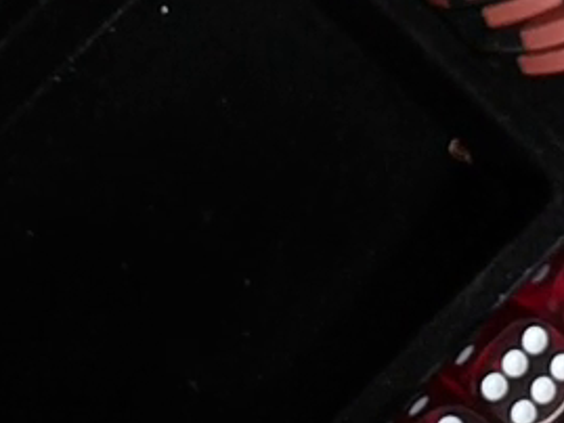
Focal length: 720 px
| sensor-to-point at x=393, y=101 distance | 10.9 cm |
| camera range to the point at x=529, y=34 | 8.2 cm |
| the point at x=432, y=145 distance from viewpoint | 10.8 cm |
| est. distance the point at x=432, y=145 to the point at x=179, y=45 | 4.3 cm |
